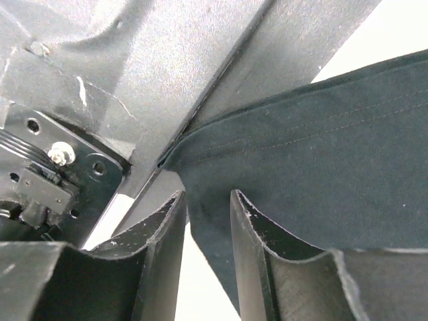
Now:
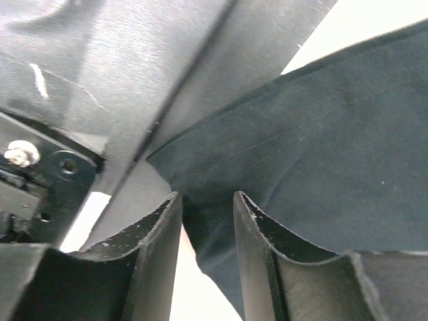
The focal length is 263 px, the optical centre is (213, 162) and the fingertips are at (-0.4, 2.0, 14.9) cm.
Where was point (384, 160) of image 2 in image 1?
[406, 182]
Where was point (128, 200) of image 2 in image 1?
[151, 206]
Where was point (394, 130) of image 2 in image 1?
[417, 151]
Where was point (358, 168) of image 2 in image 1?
[377, 188]
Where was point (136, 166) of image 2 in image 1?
[159, 174]
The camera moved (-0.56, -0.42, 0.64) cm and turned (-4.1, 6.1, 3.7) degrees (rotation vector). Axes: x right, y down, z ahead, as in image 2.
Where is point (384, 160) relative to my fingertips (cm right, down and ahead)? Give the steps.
Same point in image 1: (406, 182)
Lens distortion: small
Corrected for the turn = (406, 182) rotated by (4.1, -6.1, -3.7) degrees = (366, 152)
Parallax in x = 366 - 384 = -18 px
Pixels from centre = 366 - 213 = 153 px
Depth = (focal length * move right - pixels from centre * move ahead) / parallax = (263 * (-0.56) - 153 * 0.64) / (-18) = (-147.28 - 97.92) / (-18) = -245.2 / (-18) = 13.6 cm
Right of the camera: about 9.0 cm
Down from the camera: about -0.1 cm
Offset = (right, down, depth) - fingertips = (9.0, -0.1, 13.6) - (-0.4, 2.0, 14.9) = (9.4, -2.1, -1.3) cm
If I closed now, would that point be between the fingertips? no
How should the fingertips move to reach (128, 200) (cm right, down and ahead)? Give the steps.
Same point in image 1: (151, 206)
Lens distortion: small
Corrected for the turn = (151, 206) rotated by (4.1, -6.1, -3.7) degrees = (124, 193)
Parallax in y = 193 - 200 = -7 px, too small to triangulate
Depth: about 16.8 cm
Right of the camera = (x - centre x) * depth / focal length = (128 - 213) * 16.8 / 263 = -5.4 cm
Down from the camera = (y - centre y) * depth / focal length = (200 - 162) * 16.8 / 263 = 2.4 cm
Offset = (right, down, depth) - fingertips = (-5.4, 2.4, 16.8) - (-0.4, 2.0, 14.9) = (-5.0, 0.4, 1.9) cm
If I closed now, would that point be between the fingertips? no
